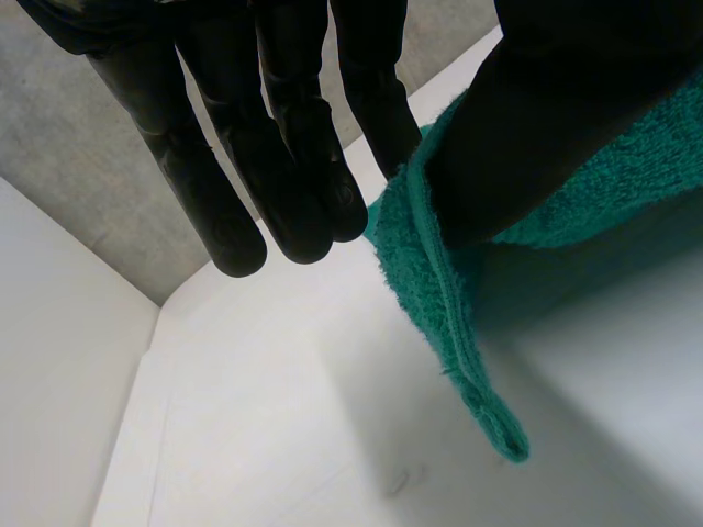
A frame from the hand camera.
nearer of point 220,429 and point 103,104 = Point 220,429
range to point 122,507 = 34.1 cm
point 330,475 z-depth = 24.0 cm
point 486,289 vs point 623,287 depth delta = 5.7 cm
